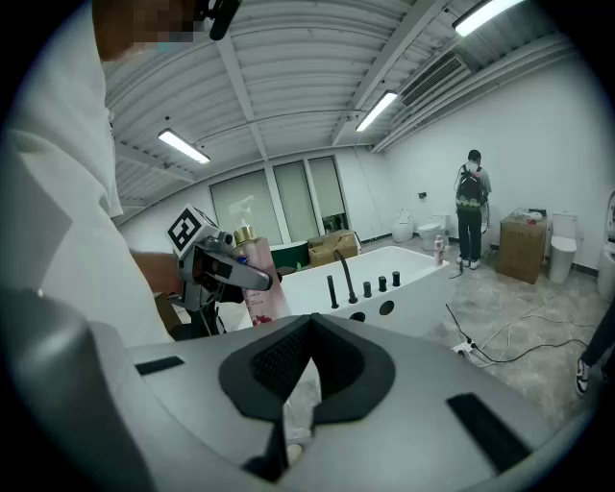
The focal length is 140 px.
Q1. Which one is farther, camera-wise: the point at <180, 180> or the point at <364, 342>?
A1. the point at <180, 180>

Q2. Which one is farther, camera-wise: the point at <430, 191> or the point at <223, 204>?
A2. the point at <223, 204>

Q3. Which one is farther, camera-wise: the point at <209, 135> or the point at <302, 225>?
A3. the point at <302, 225>

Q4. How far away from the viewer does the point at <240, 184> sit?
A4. 3.06 m

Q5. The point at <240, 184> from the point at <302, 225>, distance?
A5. 1.75 m

